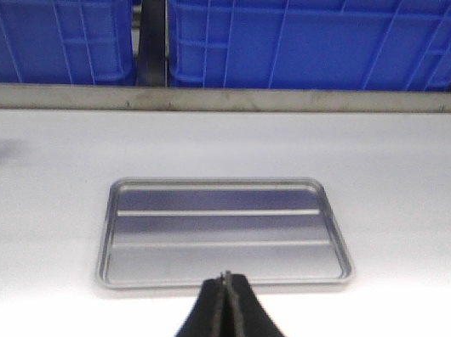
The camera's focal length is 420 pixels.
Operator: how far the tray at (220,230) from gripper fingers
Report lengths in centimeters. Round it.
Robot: I'd put it at 31 cm.
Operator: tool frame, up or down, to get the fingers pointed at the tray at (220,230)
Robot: The gripper should go down.
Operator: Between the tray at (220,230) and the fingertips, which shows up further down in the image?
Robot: The fingertips are further down in the image.
